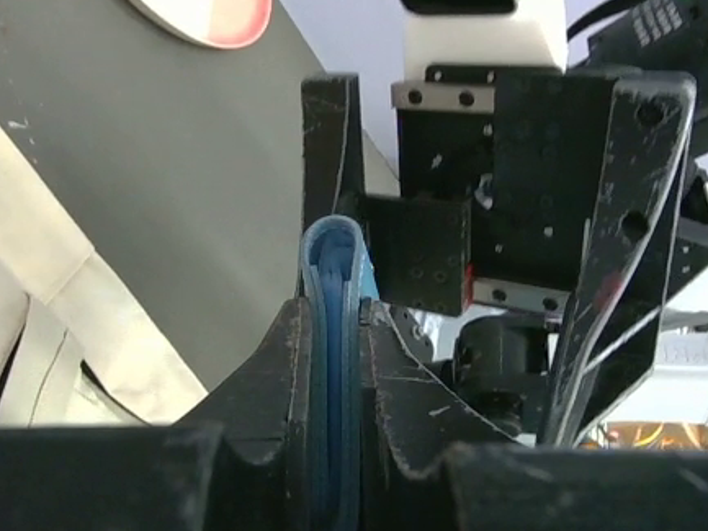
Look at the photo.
1. Please tell me the depth of the surface at (417, 149) as seen from the camera.
I'd say 0.251 meters.
2. What depth does the camera see the surface at (525, 123) at?
Looks like 0.218 meters.
3. How far does the camera sit from the surface at (308, 149)?
0.239 meters or so.
4. Looking at this photo, is the surface at (157, 298) or the surface at (340, 2) farther from where the picture was taken?
The surface at (340, 2) is the farther one.
5. please estimate depth for the surface at (587, 301)
Approximately 0.189 meters.
6. what is distance of the surface at (659, 368) to the camera
Maybe 0.429 meters.
